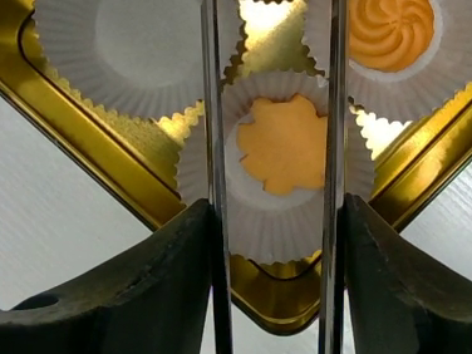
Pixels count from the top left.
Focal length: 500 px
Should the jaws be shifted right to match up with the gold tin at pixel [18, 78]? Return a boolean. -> false
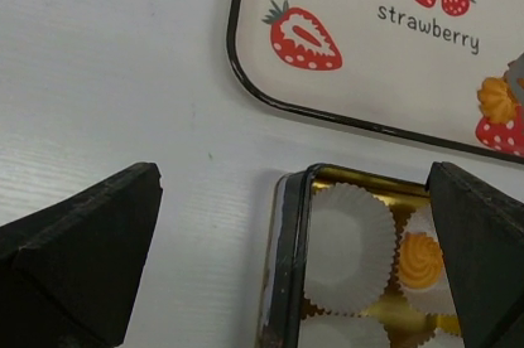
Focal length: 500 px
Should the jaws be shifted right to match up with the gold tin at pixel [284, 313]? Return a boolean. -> false
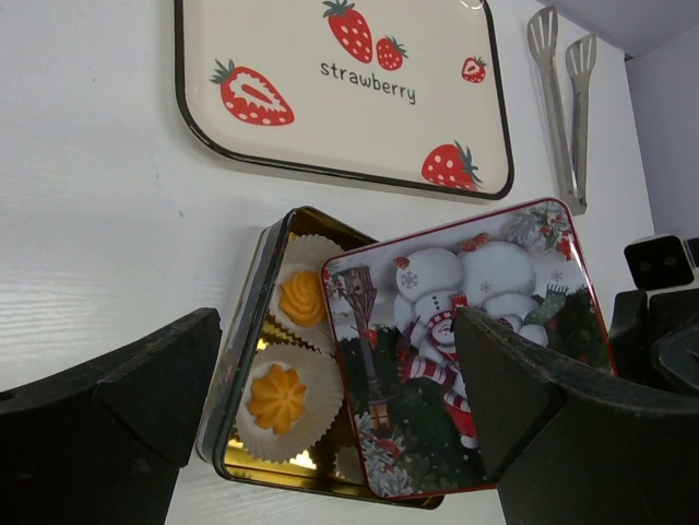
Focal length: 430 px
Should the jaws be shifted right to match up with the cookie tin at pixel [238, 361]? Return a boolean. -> false
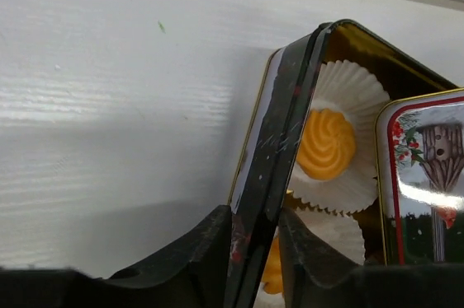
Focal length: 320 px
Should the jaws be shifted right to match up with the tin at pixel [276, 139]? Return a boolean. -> true
